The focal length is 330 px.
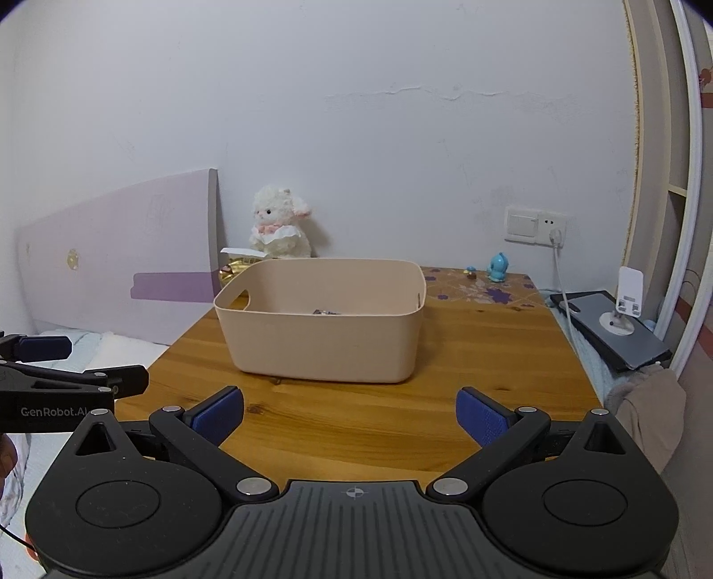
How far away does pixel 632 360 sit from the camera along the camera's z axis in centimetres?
51.1

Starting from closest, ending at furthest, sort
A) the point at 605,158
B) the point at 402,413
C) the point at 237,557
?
the point at 237,557 < the point at 402,413 < the point at 605,158

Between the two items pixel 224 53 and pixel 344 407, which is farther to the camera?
pixel 224 53

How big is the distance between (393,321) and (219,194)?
73.5 centimetres

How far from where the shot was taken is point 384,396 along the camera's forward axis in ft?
1.442

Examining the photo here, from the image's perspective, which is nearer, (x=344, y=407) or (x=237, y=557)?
(x=237, y=557)

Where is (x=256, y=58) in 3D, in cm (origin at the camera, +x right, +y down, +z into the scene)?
(-26.3, -67.3, 66.1)

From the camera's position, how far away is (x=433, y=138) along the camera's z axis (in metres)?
0.707

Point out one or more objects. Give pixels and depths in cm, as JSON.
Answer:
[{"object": "small blue figurine", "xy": [497, 267], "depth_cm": 74.7}, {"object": "dark tablet", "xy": [632, 349], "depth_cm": 53.9}, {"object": "beige plastic bin", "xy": [320, 343], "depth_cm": 41.8}, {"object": "white plush lamb", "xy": [278, 222], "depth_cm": 76.4}, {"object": "wooden table", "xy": [481, 357], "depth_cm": 50.5}]

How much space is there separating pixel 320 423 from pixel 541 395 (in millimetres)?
311

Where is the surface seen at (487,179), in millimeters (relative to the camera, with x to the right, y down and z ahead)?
(322, -328, 728)

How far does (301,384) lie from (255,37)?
87.4 cm

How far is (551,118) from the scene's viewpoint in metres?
0.613

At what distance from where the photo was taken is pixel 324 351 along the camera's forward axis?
423mm

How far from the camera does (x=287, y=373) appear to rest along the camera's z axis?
455 mm

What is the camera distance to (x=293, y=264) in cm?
58.4

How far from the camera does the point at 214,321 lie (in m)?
0.634

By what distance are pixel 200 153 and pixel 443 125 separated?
0.671 m
